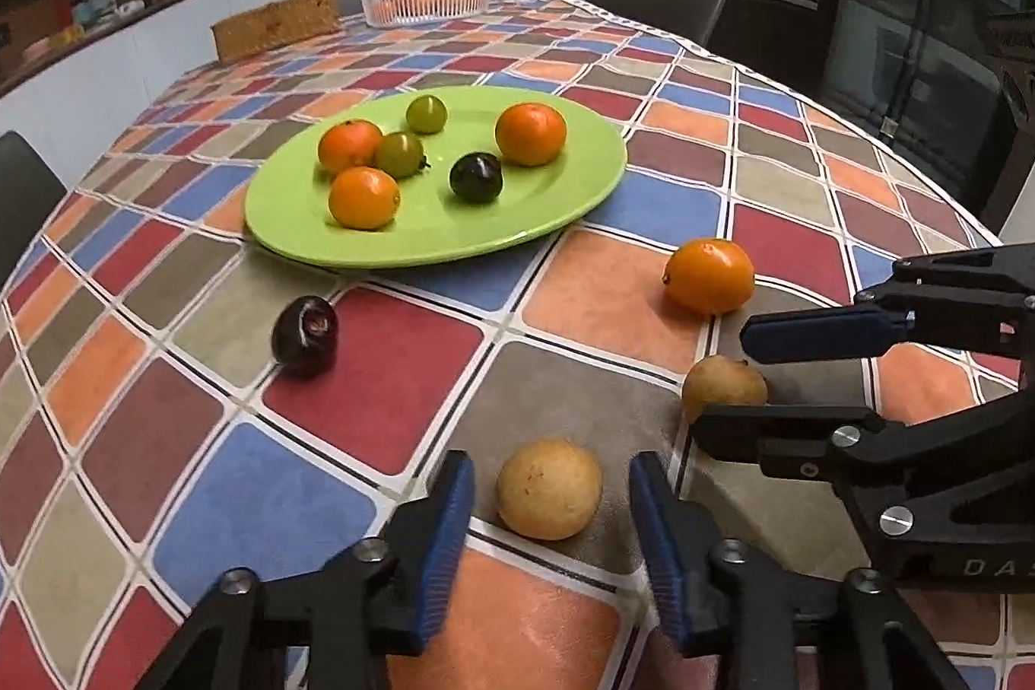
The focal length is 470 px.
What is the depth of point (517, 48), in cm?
49.0
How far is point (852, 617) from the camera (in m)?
0.055
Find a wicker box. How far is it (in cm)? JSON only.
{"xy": [300, 17], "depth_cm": 62.7}
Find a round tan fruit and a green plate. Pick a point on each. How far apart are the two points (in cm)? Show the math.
Round tan fruit: pixel (549, 488), depth ≈ 11.3 cm
Green plate: pixel (435, 227), depth ≈ 20.3 cm
Offset across the image ≈ 10.3 cm
Depth offset = 20.3 - 11.3 = 9.0 cm
Total distance = sqrt(offset across the image^2 + depth offset^2) = sqrt(10.3^2 + 9.0^2) = 13.7 cm
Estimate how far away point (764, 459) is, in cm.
10.8
